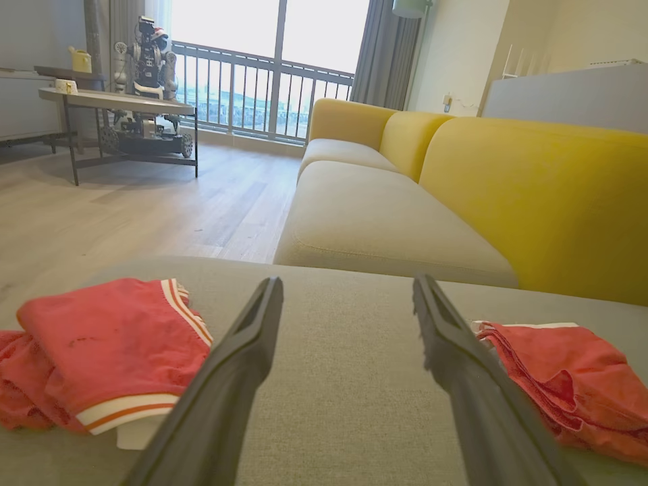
Is point (393,291) or is point (388,227) the farther one from the camera? Answer in JSON.
Answer:
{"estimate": "point (388,227)"}
For point (536,268) and point (9,384), how much farther from the camera is the first (metres)? Answer in JSON.
Answer:
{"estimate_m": 0.521}
Work out how far point (536,268) is from point (9,384). In metres, please. Answer in JSON.
Answer:
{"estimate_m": 0.890}
What is the depth value of point (291,152) (metres)? Answer in JSON.
Answer:
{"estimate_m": 3.902}
Pick the farther one: point (118,65) or point (533,298). Answer in JSON.
Answer:
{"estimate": "point (118,65)"}
